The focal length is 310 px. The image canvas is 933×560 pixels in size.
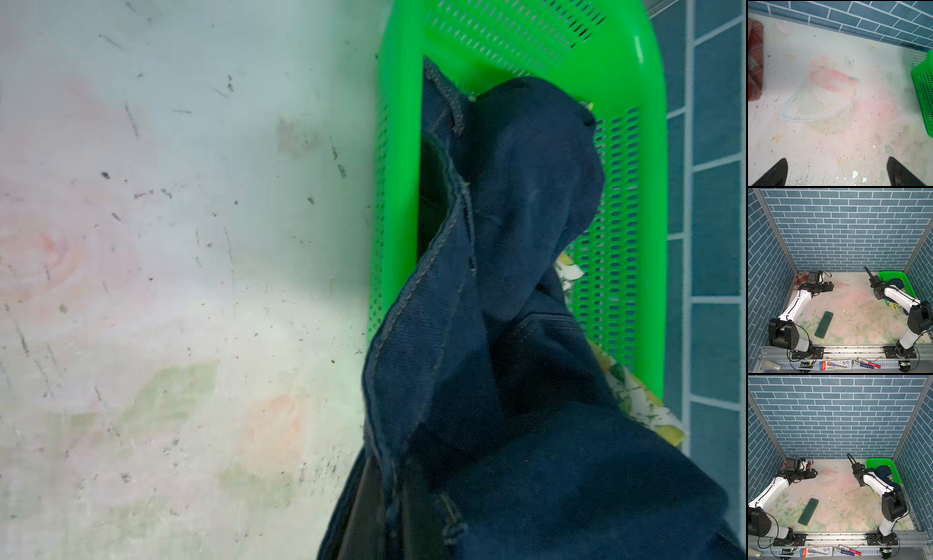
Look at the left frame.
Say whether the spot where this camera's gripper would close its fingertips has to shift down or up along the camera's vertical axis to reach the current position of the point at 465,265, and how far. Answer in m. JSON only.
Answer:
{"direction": "up", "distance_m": 0.058}

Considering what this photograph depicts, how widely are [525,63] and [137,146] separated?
0.299 meters

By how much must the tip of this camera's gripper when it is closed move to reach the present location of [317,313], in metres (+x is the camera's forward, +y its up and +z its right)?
(0.126, 0.031, -0.041)

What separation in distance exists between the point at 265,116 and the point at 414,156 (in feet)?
0.375

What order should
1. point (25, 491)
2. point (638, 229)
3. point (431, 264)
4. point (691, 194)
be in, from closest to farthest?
point (431, 264) < point (25, 491) < point (638, 229) < point (691, 194)

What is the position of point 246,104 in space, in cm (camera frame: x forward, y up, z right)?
(20.4, 10.2, -7.8)

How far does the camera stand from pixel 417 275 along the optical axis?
0.110 meters

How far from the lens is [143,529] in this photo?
171 mm

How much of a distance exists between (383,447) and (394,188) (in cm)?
10.6

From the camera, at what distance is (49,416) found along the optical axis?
158mm

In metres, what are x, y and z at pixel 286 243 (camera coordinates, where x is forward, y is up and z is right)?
(0.211, 0.022, -0.056)

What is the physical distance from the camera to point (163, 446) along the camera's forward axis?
176 mm

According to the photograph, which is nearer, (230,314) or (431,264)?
(431,264)

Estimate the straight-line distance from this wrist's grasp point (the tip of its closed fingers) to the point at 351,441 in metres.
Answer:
0.145

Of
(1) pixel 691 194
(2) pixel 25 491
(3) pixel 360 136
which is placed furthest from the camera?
(1) pixel 691 194

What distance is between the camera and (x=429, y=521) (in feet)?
0.196

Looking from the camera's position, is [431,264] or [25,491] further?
[25,491]

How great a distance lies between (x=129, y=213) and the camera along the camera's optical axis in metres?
0.175

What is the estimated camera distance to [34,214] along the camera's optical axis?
159 millimetres

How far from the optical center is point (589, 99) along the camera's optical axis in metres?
0.291

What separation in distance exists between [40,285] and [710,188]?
1.729ft

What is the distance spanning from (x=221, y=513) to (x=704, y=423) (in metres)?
0.437

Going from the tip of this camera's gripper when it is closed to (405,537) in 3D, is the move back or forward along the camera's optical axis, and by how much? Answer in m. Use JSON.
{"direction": "back", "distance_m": 0.036}

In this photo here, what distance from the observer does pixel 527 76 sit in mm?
284

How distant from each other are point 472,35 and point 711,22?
0.928 ft

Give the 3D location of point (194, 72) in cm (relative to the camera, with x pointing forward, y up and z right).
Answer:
(19.2, 11.3, -10.3)

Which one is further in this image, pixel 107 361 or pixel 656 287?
pixel 656 287
